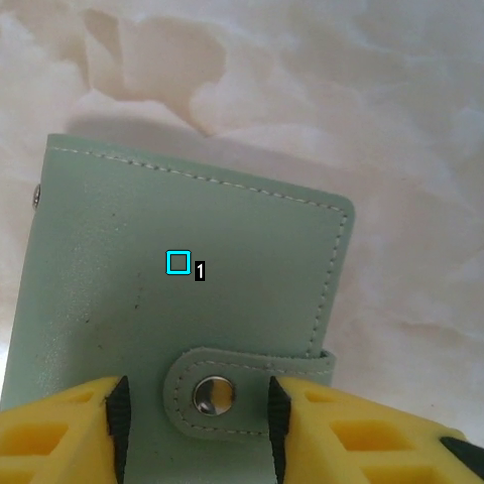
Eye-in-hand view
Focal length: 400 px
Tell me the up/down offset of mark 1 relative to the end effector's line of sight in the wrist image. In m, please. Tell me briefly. A correction of 0.028m up.
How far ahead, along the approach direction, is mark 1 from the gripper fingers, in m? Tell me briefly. Something like 0.015m.
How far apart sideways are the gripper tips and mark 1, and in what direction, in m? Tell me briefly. Just about 0.005m left.
